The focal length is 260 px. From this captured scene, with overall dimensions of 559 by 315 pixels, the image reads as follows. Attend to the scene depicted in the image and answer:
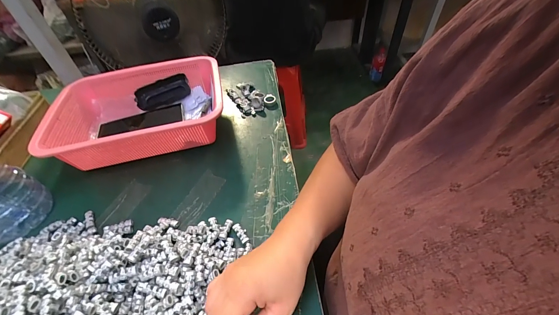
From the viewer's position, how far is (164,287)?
0.917 ft

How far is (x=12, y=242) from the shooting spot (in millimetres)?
352

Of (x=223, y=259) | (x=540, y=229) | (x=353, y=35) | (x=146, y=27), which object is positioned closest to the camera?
(x=540, y=229)

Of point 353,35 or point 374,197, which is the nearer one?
point 374,197

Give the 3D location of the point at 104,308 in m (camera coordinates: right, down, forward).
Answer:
(-0.185, 0.159, 0.265)

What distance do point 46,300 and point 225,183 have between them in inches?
9.38

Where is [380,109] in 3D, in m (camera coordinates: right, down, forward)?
(0.104, -0.049, 0.264)

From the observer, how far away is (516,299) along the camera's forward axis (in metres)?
0.14

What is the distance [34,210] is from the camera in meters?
0.39

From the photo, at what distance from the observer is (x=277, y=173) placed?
0.42m

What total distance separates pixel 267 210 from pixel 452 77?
0.881 ft

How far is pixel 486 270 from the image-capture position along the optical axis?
149 millimetres

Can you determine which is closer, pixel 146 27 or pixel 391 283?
pixel 391 283

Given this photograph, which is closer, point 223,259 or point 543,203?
point 543,203

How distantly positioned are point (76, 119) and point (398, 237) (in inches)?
22.10

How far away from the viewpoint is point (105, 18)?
91.7cm

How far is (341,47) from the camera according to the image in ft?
7.16

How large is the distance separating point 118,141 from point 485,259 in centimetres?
44.4

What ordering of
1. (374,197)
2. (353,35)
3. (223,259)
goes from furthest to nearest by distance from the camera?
(353,35) → (223,259) → (374,197)

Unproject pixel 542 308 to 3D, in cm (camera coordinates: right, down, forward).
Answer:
(12.9, 7.4, 12.7)

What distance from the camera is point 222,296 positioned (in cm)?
22.9

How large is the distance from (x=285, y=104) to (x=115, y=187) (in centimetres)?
98.0

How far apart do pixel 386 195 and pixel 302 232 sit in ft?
0.33
